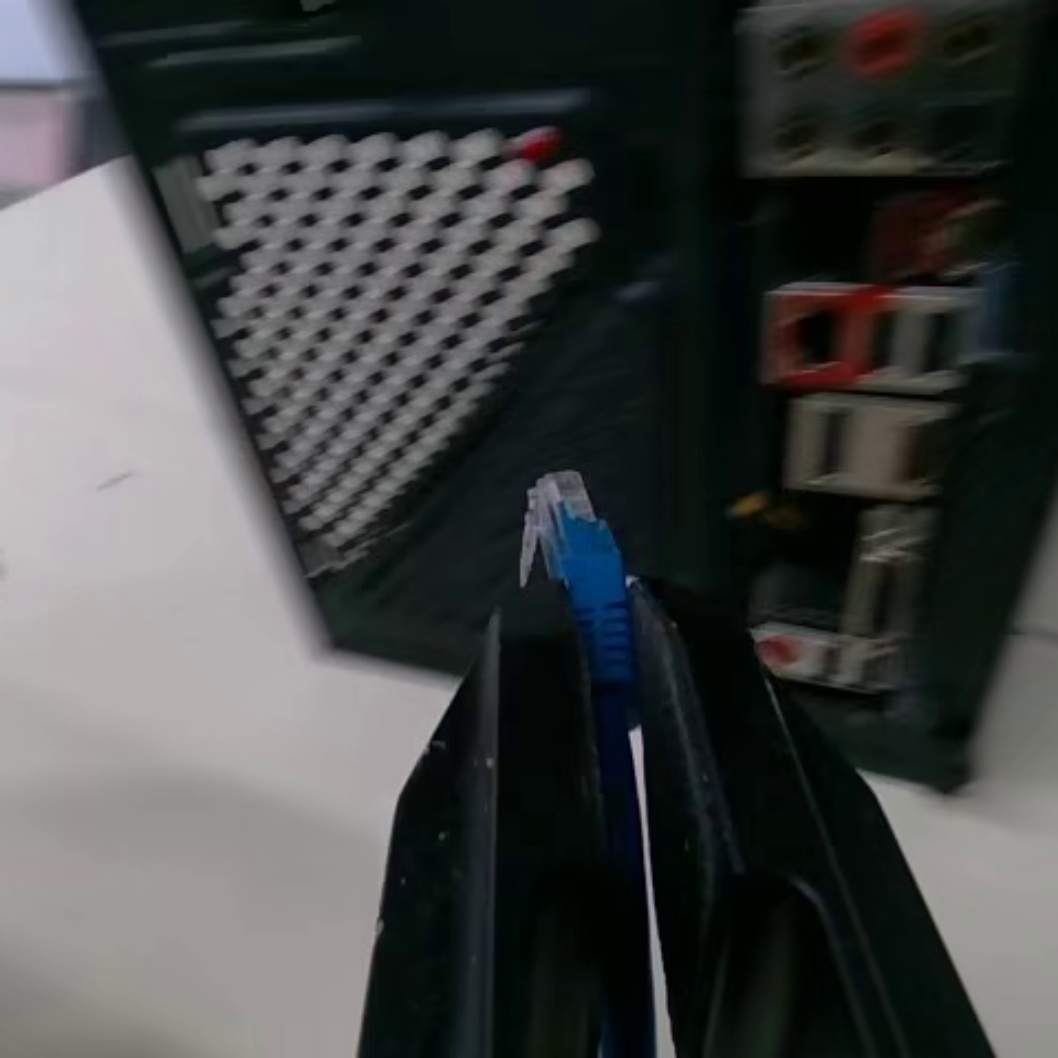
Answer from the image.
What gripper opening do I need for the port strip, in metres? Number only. 0.028
